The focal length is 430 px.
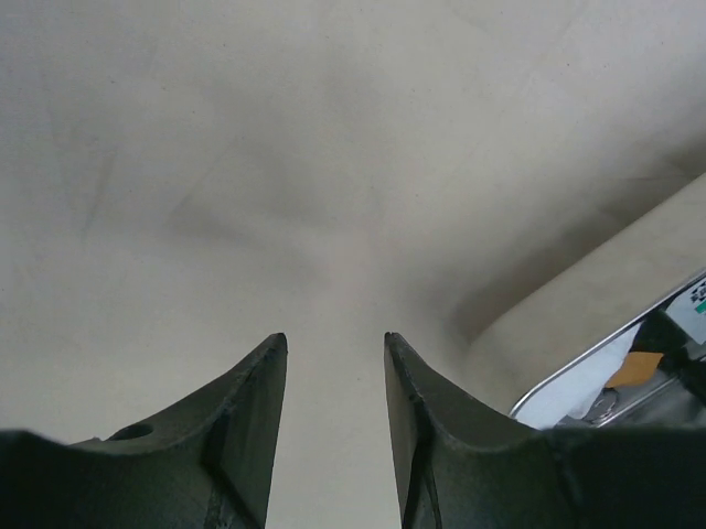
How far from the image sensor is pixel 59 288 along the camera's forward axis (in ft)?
0.572

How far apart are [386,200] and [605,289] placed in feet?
0.331

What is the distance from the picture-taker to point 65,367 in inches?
7.48

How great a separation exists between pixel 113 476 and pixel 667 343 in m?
0.276

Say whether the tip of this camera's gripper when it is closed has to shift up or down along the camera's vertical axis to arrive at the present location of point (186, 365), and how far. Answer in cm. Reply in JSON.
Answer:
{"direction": "down", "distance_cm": 2.2}

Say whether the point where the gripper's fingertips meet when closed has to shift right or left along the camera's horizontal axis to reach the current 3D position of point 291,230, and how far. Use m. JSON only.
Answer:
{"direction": "left", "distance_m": 0.022}

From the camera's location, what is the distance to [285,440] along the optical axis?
0.804 ft

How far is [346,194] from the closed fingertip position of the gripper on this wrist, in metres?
0.070

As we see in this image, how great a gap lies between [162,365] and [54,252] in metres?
0.068

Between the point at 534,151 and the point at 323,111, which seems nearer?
the point at 323,111

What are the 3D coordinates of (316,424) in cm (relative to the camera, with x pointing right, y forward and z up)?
(-2.5, 24.5, -9.0)

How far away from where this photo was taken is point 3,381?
186 millimetres

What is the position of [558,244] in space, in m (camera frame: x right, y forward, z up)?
(0.109, 0.235, 0.013)

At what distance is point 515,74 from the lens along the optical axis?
186 millimetres

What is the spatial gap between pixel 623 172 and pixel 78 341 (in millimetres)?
279

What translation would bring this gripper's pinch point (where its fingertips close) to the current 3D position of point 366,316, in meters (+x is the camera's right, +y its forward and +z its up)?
(0.012, 0.073, -0.001)

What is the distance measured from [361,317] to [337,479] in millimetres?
123

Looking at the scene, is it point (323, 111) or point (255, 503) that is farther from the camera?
point (323, 111)

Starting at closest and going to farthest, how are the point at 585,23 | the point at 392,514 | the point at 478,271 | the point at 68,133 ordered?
the point at 68,133, the point at 585,23, the point at 478,271, the point at 392,514

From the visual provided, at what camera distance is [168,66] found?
15.1 cm

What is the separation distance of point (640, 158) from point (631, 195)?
0.067 feet

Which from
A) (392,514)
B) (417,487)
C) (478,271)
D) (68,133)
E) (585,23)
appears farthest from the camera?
(392,514)

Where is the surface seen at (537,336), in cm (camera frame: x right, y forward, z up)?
(7.4, 17.9, -2.9)

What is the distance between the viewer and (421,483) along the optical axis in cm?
7.4

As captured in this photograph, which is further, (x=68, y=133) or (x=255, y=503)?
(x=68, y=133)

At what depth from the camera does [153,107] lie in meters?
0.155

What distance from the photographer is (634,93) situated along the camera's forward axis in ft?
0.677
